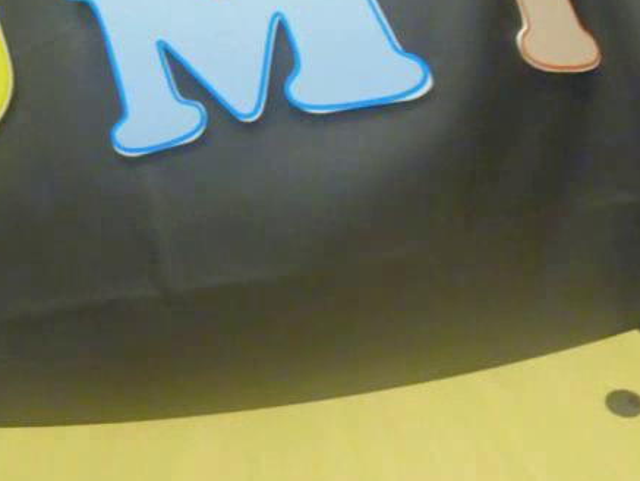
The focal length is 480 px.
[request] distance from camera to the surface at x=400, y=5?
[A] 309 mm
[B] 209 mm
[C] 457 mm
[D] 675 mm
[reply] [C]
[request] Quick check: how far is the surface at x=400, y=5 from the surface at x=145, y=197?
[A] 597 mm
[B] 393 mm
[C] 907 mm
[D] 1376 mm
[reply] [B]
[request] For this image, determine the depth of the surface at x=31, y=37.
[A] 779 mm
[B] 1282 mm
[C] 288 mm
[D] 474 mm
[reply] [D]
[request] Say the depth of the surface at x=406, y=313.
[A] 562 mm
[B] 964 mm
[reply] [A]
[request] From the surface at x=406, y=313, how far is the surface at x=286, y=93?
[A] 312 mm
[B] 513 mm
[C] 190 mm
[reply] [A]
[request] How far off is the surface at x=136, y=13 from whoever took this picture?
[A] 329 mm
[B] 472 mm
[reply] [B]
